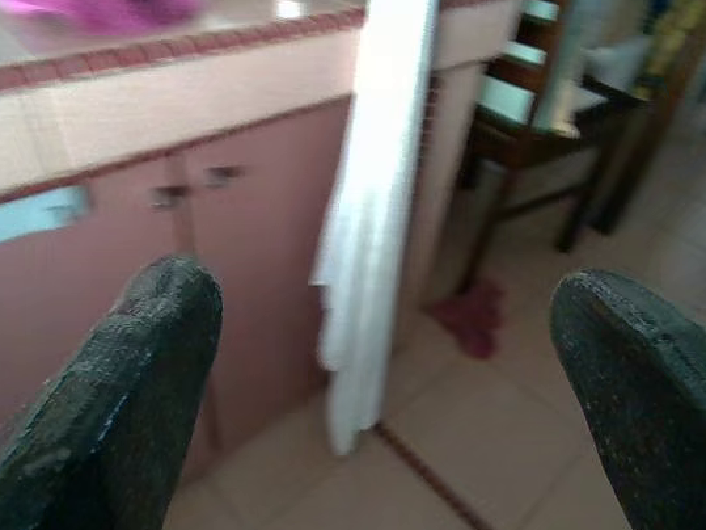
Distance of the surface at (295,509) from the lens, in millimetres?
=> About 891 mm from the camera.
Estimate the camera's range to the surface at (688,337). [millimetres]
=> I'd say 73 mm.
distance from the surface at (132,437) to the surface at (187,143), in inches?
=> The distance is about 17.4 in.
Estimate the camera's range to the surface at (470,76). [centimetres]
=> I'd estimate 73.4 cm.
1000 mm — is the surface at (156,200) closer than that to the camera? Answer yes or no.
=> Yes.
